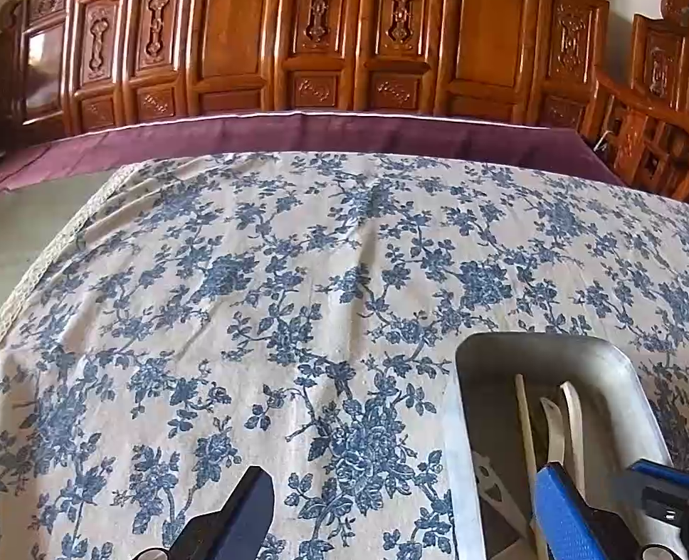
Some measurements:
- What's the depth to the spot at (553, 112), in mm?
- 1109 millimetres
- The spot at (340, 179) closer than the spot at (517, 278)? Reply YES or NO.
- NO
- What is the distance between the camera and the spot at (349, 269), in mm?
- 389 millimetres
